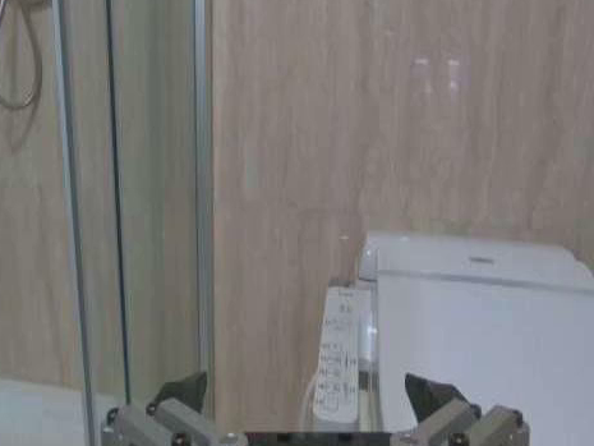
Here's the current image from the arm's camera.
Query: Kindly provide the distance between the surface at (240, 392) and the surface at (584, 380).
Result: 80.7 cm
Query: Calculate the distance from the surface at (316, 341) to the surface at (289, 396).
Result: 14.2 cm
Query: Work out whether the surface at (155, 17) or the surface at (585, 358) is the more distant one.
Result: the surface at (155, 17)
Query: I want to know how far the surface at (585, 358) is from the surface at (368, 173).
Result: 53.9 cm
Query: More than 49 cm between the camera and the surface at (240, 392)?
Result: yes
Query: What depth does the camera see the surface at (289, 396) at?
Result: 110.3 cm
